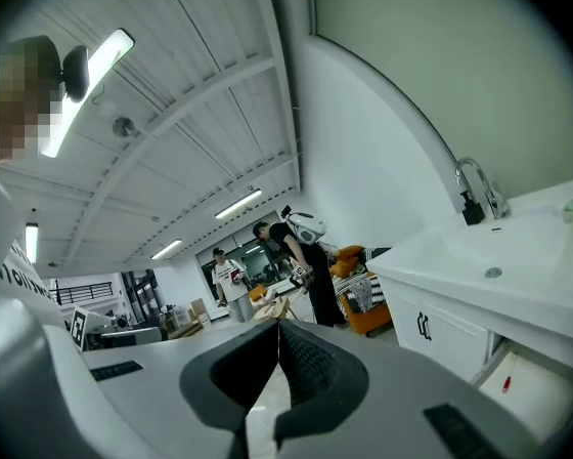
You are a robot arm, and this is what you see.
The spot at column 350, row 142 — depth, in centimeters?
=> The depth is 125.0 centimeters.
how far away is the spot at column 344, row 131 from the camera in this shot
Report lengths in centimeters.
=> 124.2 centimeters from the camera.
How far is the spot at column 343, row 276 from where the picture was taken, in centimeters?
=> 201.6 centimeters, roughly.
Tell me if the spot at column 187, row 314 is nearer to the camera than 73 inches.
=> nope
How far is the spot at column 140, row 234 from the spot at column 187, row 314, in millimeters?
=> About 3148 millimeters.
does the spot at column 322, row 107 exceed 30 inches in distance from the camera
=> yep
